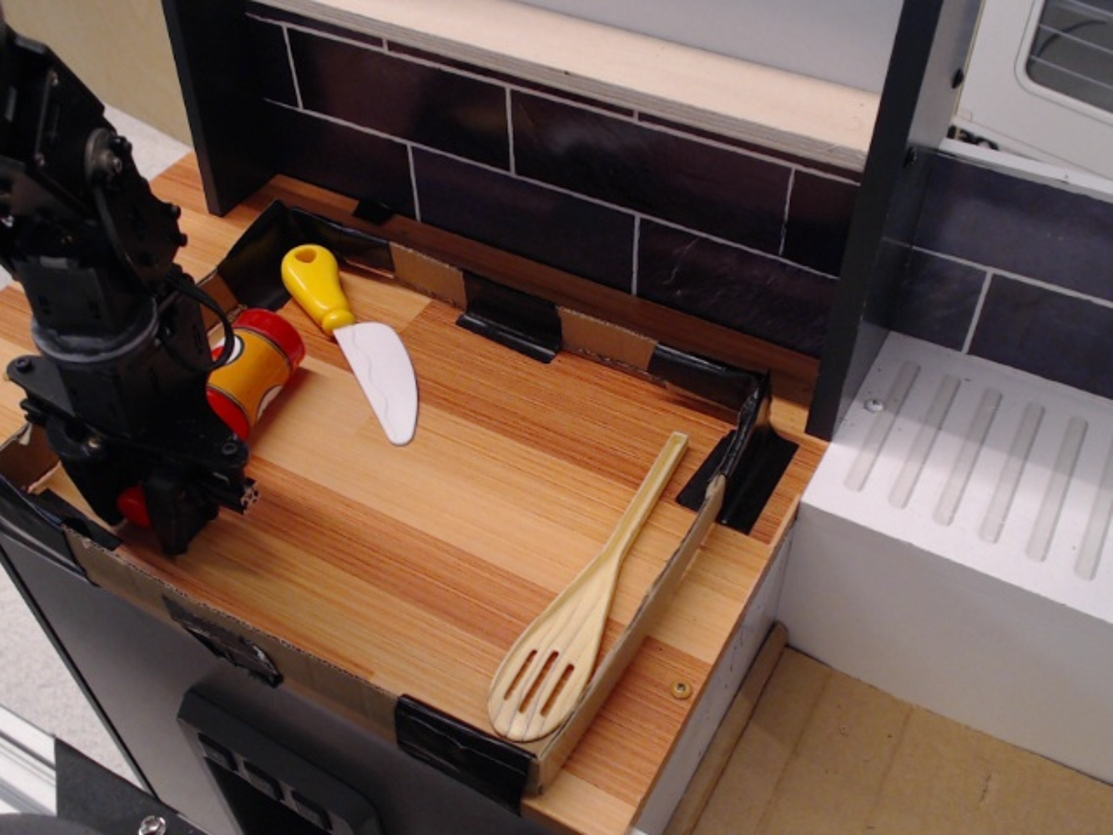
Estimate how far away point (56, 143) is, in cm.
27.6
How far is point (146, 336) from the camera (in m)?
0.348
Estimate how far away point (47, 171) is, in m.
0.273
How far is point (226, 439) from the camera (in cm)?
37.8
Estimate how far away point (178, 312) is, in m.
0.368
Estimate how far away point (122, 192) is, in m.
0.311
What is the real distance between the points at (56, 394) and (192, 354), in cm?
5.2
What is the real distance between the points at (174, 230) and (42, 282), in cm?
4.7
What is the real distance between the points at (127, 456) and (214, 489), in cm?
4.0
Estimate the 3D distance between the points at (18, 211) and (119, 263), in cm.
4.4
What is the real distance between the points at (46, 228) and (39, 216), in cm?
3.8
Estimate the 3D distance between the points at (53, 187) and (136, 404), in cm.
10.5
